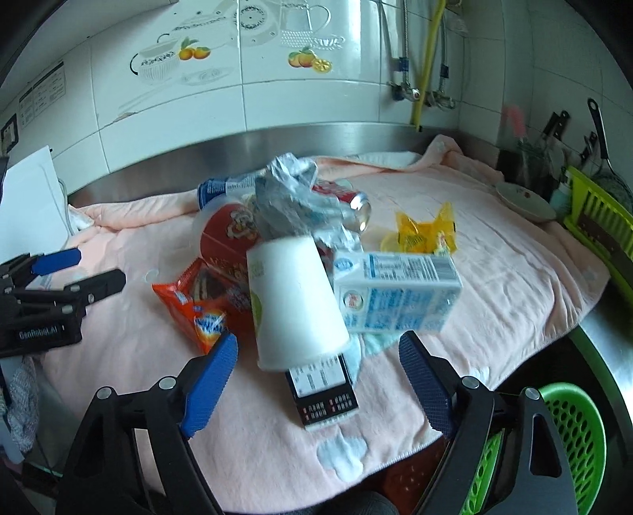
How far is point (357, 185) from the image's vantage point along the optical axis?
0.467 metres

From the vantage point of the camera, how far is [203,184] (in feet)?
1.144

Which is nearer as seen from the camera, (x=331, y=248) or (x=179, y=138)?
(x=331, y=248)

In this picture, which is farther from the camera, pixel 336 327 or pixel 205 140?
pixel 205 140

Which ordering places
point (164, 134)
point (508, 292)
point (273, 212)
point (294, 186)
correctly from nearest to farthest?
point (294, 186), point (273, 212), point (508, 292), point (164, 134)

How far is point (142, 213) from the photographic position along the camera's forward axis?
370mm

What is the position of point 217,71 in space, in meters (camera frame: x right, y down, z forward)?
(-0.194, -0.391, 0.331)

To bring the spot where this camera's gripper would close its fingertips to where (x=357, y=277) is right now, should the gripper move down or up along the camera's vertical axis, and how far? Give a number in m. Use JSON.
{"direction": "up", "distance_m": 0.031}

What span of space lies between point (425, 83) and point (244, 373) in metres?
0.723

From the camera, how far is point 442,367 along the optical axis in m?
0.078

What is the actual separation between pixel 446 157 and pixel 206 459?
0.810 meters

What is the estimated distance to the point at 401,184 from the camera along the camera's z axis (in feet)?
1.560

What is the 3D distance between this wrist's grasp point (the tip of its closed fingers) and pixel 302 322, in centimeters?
2.6

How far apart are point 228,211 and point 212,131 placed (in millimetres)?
311

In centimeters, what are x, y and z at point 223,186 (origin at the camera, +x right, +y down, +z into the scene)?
(-14.4, -12.9, 34.5)

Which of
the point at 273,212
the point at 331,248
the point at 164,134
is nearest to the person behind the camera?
the point at 273,212

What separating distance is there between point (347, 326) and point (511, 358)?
7.63 inches

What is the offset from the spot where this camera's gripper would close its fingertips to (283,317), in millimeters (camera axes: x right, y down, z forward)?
(-21, -6, 24)

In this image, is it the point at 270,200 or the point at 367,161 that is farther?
the point at 367,161

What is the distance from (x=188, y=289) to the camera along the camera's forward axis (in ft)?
0.712

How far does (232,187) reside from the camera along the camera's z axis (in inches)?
13.62

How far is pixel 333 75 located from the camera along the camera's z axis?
415mm

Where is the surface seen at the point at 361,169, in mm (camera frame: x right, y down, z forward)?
(101, -221, 503)

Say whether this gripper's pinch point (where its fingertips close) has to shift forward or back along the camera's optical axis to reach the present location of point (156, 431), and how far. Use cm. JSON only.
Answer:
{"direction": "back", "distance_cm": 8.3}

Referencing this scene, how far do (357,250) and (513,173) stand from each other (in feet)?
2.193

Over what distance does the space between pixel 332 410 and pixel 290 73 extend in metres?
0.566

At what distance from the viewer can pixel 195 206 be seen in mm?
400
